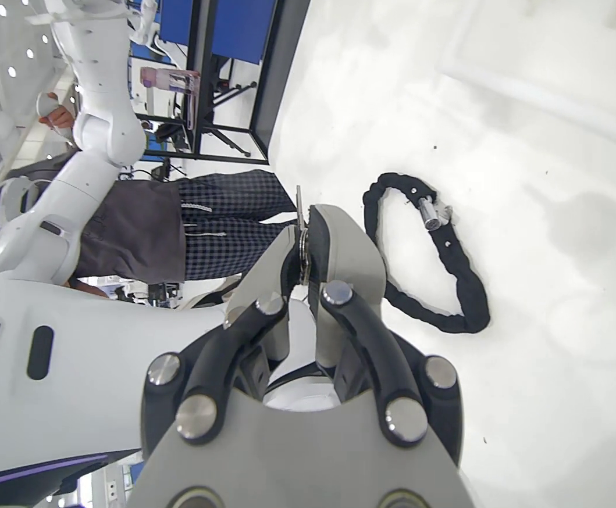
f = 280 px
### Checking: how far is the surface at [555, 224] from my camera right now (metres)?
~0.258 m

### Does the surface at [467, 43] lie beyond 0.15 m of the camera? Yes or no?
yes

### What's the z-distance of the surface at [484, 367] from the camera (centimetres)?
~33.8 cm

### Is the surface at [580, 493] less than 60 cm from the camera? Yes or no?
yes

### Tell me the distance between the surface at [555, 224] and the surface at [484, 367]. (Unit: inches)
~7.4 in

